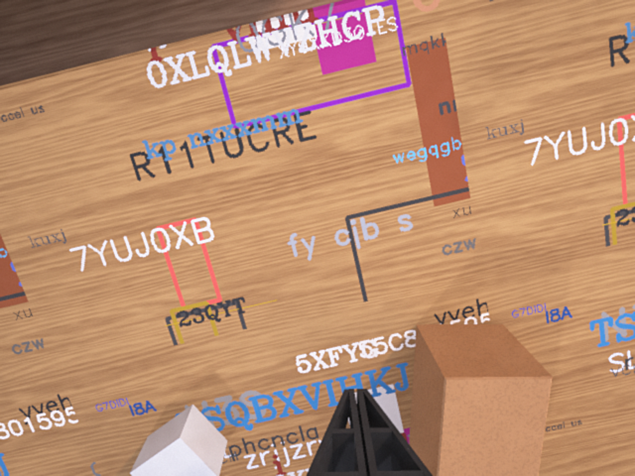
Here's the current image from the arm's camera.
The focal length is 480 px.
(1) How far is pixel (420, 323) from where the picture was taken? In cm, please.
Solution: Close to 26.8 centimetres.
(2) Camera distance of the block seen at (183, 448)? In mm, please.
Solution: It's about 250 millimetres away.
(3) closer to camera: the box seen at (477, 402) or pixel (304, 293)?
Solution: I'd say the box seen at (477, 402).
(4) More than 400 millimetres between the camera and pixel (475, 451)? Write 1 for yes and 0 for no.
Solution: 0
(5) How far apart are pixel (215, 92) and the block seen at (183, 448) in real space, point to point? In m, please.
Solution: About 0.183 metres.
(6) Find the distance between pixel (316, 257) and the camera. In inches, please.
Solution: About 10.1 inches from the camera.
